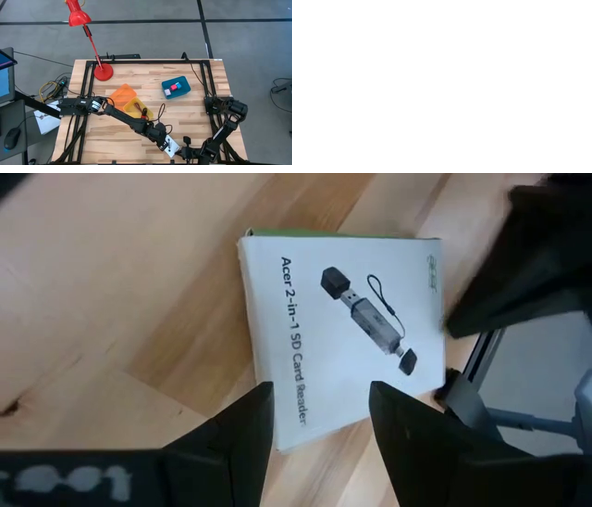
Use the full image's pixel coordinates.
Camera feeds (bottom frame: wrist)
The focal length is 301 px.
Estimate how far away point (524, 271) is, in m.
0.141
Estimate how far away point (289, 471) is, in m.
0.139
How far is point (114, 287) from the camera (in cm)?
9.8
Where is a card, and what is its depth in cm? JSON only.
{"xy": [352, 331], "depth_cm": 13.2}
